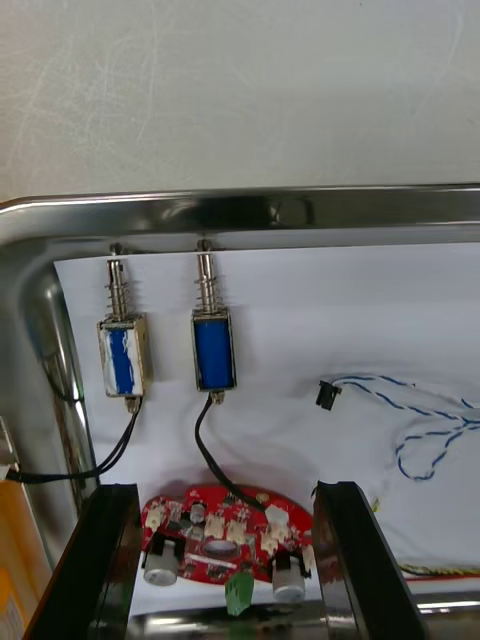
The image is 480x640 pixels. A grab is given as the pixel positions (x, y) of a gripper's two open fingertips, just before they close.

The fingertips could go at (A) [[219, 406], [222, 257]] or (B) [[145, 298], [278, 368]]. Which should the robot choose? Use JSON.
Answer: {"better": "A", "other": "blocked"}

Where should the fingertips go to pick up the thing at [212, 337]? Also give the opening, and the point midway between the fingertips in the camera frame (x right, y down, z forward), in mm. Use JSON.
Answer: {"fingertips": [[171, 356], [254, 339]], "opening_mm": 34, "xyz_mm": [-7, 15, 159]}

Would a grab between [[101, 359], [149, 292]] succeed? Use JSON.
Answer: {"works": false, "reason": "finger_hits_object"}

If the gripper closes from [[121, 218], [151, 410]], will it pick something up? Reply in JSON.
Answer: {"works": false, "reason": "blocked"}

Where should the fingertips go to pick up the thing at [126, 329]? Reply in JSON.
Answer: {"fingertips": [[73, 329], [174, 324]]}

